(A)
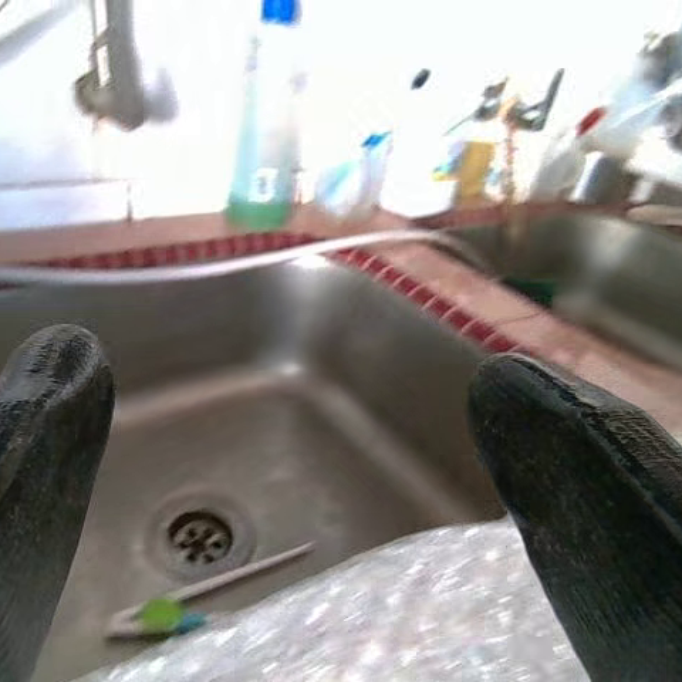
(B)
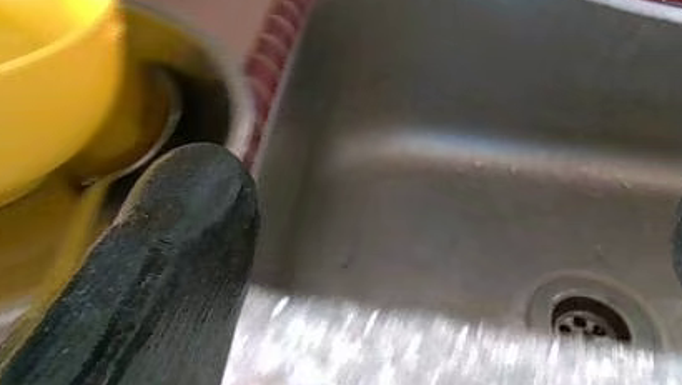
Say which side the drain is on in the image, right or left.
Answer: Right
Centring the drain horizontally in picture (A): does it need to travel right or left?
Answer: Right
